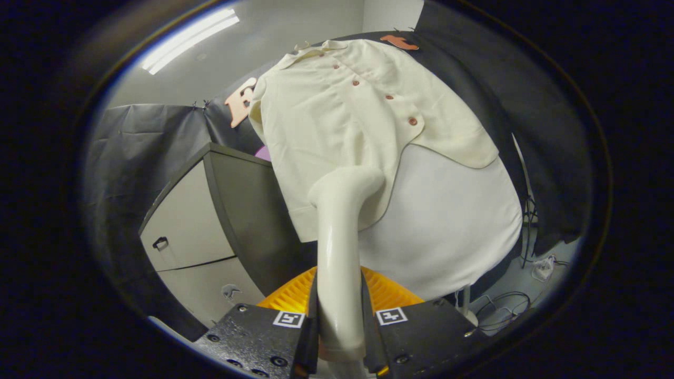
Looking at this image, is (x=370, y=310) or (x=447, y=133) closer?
(x=370, y=310)

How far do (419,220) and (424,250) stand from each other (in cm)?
5.0

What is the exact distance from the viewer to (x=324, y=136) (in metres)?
0.275

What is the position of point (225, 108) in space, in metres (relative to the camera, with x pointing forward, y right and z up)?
(0.745, -0.718, 0.627)

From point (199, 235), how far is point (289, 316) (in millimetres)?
191

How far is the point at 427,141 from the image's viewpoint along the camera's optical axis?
23.8 cm

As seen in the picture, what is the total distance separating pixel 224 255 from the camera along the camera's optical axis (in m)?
0.162

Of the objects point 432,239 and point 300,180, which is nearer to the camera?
point 432,239

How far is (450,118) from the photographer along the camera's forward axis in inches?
9.10

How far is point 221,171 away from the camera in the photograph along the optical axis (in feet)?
0.579

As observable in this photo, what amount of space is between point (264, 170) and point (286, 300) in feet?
0.837

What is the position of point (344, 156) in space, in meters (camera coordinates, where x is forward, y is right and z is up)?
(0.261, 0.004, 0.072)

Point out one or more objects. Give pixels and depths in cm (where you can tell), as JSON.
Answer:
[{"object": "shirt", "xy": [342, 121], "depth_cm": 27.4}, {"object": "white padded board", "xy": [453, 231], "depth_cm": 20.3}, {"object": "grey cabinet", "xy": [189, 231]}, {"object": "strip light", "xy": [189, 39]}, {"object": "steamer", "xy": [339, 237]}]

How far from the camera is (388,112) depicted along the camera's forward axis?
0.830 ft

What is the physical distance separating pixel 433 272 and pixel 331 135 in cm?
29.1

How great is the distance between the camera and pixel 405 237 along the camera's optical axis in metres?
0.221

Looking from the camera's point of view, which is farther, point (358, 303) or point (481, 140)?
point (481, 140)

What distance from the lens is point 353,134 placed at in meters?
0.265
